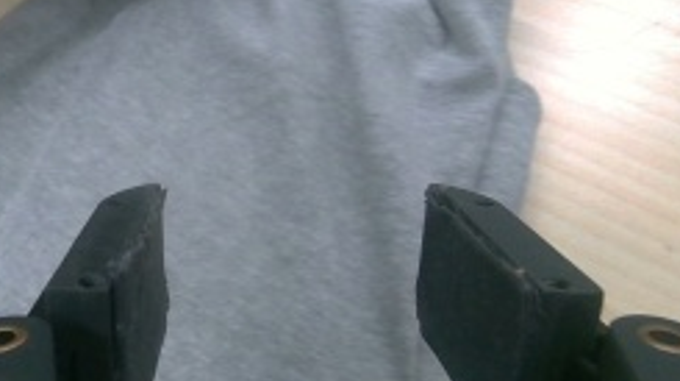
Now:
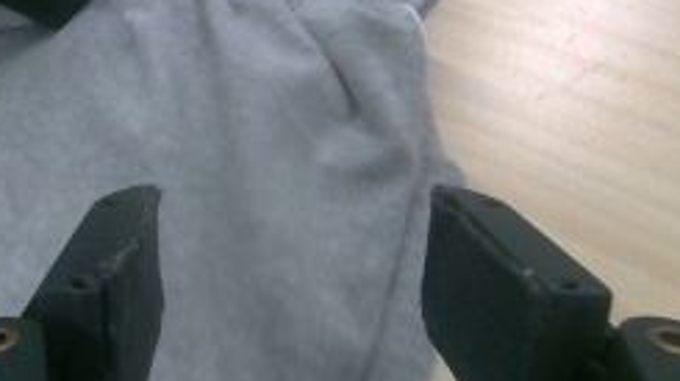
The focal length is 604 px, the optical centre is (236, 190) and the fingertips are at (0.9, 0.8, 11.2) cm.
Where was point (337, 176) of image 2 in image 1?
[433, 89]
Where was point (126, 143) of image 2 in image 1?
[251, 58]
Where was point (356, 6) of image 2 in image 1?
out of view
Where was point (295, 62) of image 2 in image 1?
out of view
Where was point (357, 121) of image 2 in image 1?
[449, 47]
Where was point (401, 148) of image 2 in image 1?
[490, 65]
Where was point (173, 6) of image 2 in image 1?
out of view
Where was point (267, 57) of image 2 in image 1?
out of view
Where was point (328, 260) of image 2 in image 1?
[426, 151]
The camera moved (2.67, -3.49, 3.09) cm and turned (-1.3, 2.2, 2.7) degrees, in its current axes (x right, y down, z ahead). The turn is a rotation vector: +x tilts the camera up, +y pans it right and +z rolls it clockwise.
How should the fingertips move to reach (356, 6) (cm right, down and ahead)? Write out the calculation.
Match in image 1: out of view, so can't triangulate
Depth ≈ 18.6 cm
Right of the camera = (x - centre x) × depth / focal length = (356 - 236) × 18.6 / 604 = 3.7 cm
Down from the camera = (y - centre y) × depth / focal length = (6 - 190) × 18.6 / 604 = -5.7 cm
Offset = (right, down, depth) - fingertips = (3.7, -5.7, 18.6) - (0.9, 0.8, 11.2) = (2.8, -6.5, 7.4) cm
If I closed now, would that point be between the fingertips? no
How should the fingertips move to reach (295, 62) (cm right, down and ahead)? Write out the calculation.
Match in image 1: out of view, so can't triangulate
Depth ≈ 18.5 cm
Right of the camera = (x - centre x) × depth / focal length = (295 - 236) × 18.5 / 604 = 1.8 cm
Down from the camera = (y - centre y) × depth / focal length = (62 - 190) × 18.5 / 604 = -3.9 cm
Offset = (right, down, depth) - fingertips = (1.8, -3.9, 18.5) - (0.9, 0.8, 11.2) = (0.9, -4.7, 7.3) cm
If I closed now, would that point be between the fingertips? no
